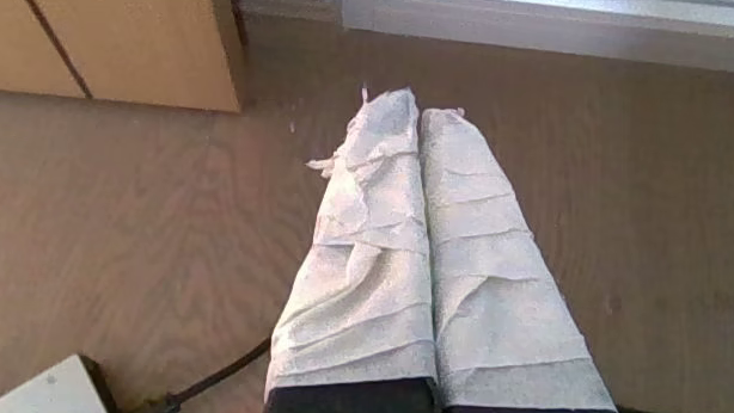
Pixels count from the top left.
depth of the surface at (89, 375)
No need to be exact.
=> 66 centimetres
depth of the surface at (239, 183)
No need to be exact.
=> 78 centimetres
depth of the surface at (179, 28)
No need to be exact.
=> 65 centimetres
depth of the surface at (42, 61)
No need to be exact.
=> 72 centimetres
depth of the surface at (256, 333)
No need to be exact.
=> 73 centimetres
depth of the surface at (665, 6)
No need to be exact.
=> 80 centimetres
